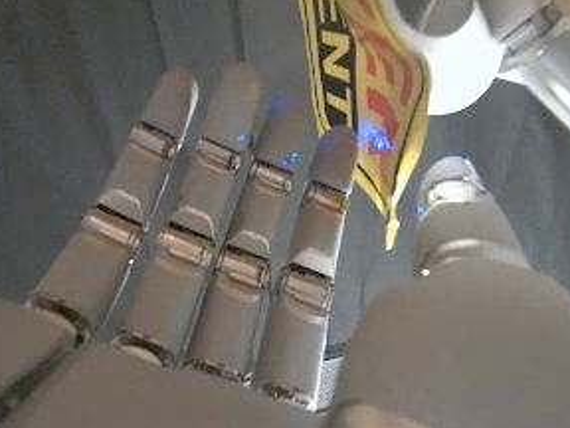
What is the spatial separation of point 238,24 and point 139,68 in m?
0.116

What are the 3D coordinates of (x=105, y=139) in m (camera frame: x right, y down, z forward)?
(-0.214, -0.080, 0.517)

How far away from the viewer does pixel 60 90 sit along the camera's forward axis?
1.569ft

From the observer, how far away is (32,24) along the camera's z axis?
444 mm

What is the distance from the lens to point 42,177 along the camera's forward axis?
51.8 centimetres

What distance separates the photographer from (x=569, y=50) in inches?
4.19

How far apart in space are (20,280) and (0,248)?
5.4 cm

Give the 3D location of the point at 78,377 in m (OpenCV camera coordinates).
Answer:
(-0.032, 0.023, 0.062)

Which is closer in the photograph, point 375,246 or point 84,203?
point 84,203

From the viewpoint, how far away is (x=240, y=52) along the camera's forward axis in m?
0.512

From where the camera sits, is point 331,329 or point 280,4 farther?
point 331,329

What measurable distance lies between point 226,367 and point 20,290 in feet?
2.007

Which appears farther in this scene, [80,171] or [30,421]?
[80,171]

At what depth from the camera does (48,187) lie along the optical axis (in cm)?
52.6

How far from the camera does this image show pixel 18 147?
0.495 meters

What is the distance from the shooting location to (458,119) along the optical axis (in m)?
0.623
